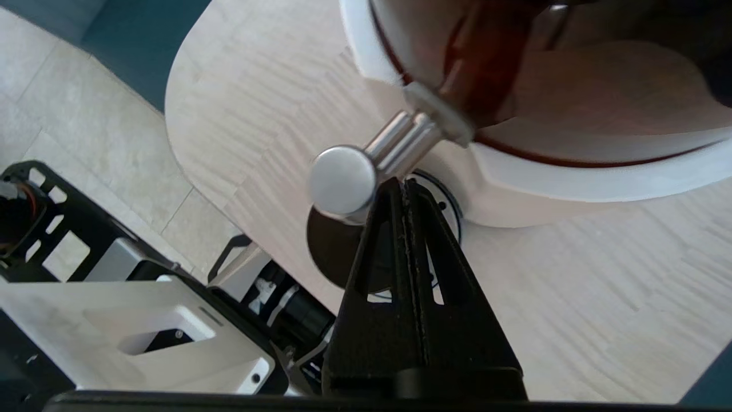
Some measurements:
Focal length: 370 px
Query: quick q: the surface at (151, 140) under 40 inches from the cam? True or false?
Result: False.
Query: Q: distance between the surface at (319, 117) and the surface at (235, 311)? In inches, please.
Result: 12.6 inches.
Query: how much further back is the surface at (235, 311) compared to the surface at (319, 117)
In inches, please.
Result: 5.1 inches.
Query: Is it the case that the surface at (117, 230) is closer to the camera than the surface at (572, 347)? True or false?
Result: False.
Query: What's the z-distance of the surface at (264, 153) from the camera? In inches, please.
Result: 16.9 inches.
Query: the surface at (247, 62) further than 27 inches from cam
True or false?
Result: False.
